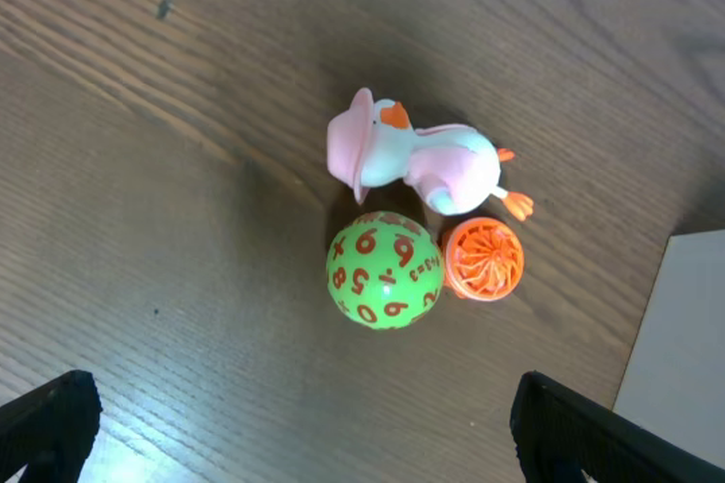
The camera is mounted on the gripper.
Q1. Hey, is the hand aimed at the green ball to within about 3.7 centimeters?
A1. nope

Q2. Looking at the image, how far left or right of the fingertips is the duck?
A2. Around 8.4 centimeters to the right.

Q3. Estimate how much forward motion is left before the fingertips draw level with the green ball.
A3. It's 12.2 centimeters.

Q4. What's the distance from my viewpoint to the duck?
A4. Looks like 25.0 centimeters.

